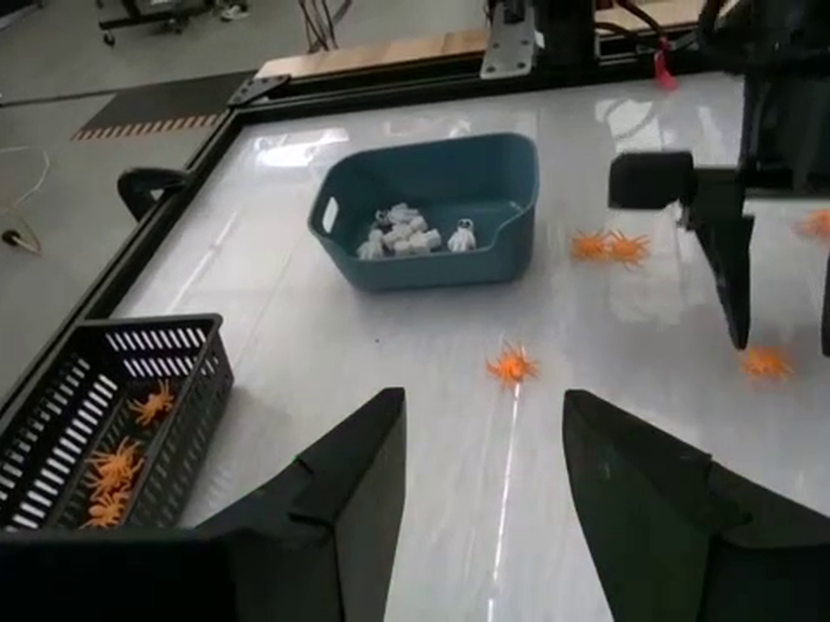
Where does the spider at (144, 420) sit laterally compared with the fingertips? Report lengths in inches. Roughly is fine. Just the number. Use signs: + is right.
-8

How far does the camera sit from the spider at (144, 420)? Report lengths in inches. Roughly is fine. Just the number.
14

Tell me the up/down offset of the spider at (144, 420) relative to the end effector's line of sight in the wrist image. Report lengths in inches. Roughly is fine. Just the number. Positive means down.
5

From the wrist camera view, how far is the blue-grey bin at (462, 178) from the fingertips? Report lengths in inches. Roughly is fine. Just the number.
13

